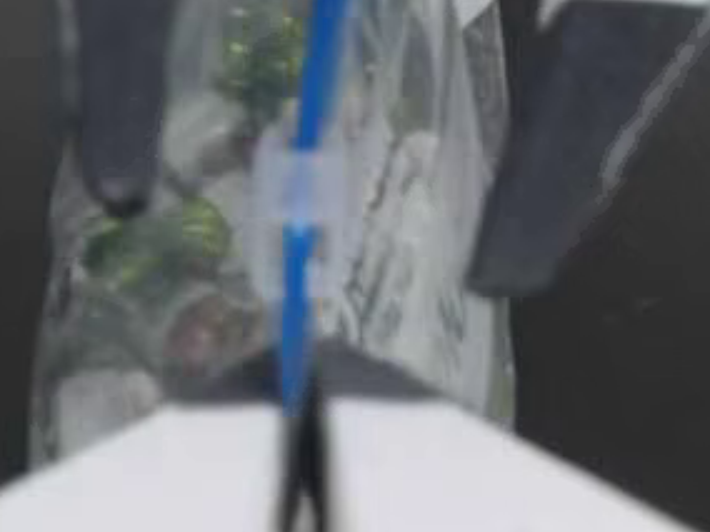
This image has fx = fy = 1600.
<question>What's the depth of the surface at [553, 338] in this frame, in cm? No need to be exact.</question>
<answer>The depth is 29 cm.</answer>
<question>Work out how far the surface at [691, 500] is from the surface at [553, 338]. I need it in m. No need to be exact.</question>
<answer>~0.04 m</answer>
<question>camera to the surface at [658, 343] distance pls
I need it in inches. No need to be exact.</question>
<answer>It's 11 in away.</answer>
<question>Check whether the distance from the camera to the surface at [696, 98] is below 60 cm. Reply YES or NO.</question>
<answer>YES.</answer>
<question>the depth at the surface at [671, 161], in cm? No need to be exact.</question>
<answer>Roughly 32 cm from the viewpoint.</answer>
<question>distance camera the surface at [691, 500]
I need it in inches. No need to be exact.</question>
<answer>About 11 in.</answer>
